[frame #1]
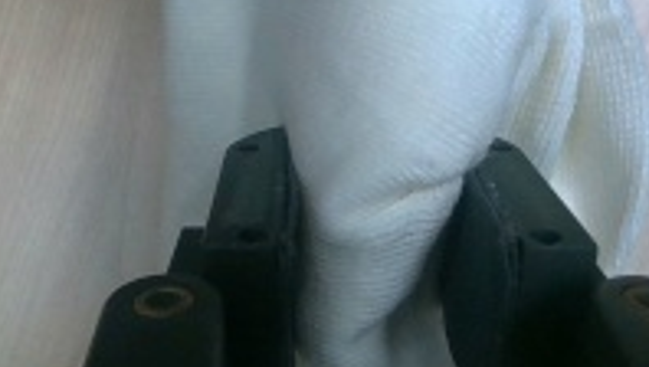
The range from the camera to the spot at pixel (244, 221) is 3.2 in.
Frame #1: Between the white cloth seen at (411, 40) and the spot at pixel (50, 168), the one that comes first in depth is the white cloth seen at (411, 40).
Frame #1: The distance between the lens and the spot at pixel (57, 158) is 8.8 in.
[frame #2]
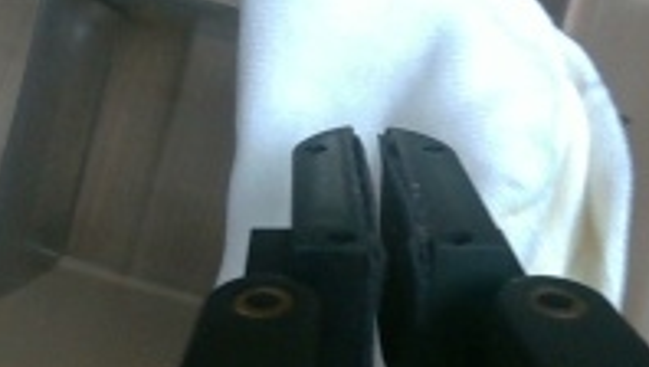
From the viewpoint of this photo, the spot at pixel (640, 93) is 5.5 in away.
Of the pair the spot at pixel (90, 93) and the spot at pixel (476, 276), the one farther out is the spot at pixel (90, 93).
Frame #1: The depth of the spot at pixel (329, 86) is 3.6 in.
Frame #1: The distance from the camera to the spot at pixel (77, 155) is 8.8 in.
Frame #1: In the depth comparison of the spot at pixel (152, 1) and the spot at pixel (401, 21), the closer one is the spot at pixel (401, 21).
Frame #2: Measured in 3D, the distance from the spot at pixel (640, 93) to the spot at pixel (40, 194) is 5.2 in.
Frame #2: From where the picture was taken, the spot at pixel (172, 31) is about 7.4 in away.
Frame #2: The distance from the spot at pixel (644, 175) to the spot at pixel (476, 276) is 2.1 in.
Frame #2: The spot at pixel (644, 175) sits 4.6 in from the camera.
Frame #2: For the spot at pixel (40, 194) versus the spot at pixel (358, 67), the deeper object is the spot at pixel (40, 194).
